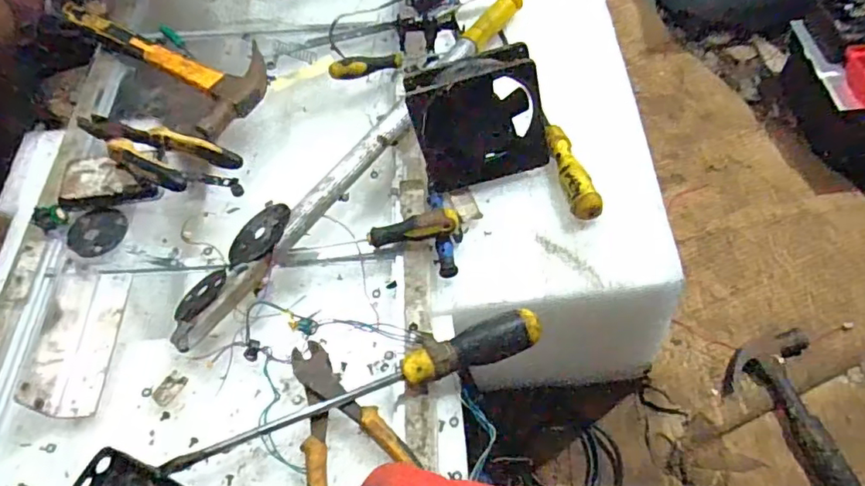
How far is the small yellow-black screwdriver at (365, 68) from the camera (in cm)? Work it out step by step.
Opposite edges: (328, 69), (401, 64)
Physical span parallel to the image plane: about 8.6 cm
Apparent span = sqrt((401 - 328)^2 + (69 - 64)^2) = 73 px
Focal length: about 560 px
Distance = focal length * physical span / apparent span = 560 * 8.6 / 73 = 66.0 cm
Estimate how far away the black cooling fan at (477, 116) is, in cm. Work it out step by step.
Opposite edges: (415, 133), (541, 99)
Physical span parallel to the image plane: about 12.7 cm
Apparent span = sqrt((541 - 415)^2 + (133 - 99)^2) = 131 px
Distance = focal length * physical span / apparent span = 560 * 12.7 / 131 = 54.3 cm
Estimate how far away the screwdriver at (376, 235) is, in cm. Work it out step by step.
Opposite edges: (298, 248), (462, 224)
Physical span parallel to the image plane: about 15.8 cm
Apparent span = sqrt((462 - 298)^2 + (248 - 224)^2) = 166 px
Distance = focal length * physical span / apparent span = 560 * 15.8 / 166 = 53.3 cm
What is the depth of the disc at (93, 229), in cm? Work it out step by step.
Opposite edges: (67, 232), (126, 232)
Physical span parallel to the image plane: about 5.9 cm
Apparent span = 126 - 67 = 59 px
Distance = focal length * physical span / apparent span = 560 * 5.9 / 59 = 56.0 cm
